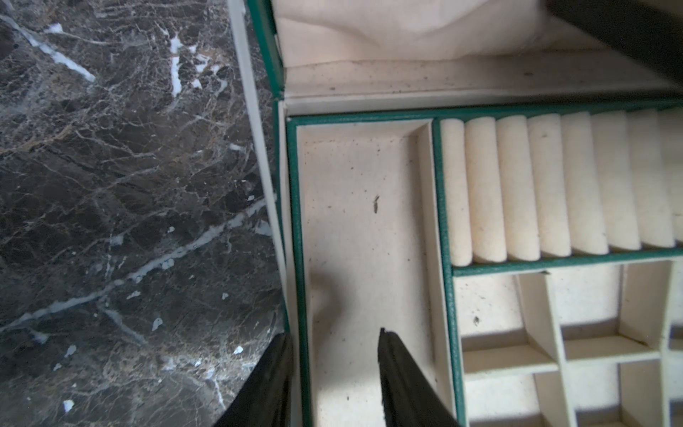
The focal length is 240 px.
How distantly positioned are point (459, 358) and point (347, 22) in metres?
0.138

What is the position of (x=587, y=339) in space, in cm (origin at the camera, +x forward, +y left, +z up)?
(11.6, -12.4, -6.1)

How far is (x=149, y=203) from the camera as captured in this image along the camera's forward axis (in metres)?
0.158

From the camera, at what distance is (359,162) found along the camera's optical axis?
12.5 centimetres

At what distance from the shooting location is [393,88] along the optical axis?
10.6 cm

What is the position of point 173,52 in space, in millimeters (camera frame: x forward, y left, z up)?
(163, 111, 99)

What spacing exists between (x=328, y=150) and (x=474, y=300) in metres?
0.105

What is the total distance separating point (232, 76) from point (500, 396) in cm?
23.7

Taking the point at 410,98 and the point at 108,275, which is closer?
the point at 410,98

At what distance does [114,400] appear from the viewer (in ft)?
0.495

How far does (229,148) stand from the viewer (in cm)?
16.2

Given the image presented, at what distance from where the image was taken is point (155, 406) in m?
0.152

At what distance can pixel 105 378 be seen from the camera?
5.96 inches

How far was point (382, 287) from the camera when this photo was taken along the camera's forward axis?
126mm

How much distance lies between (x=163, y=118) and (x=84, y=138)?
2.06 inches

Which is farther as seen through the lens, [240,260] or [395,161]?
[240,260]
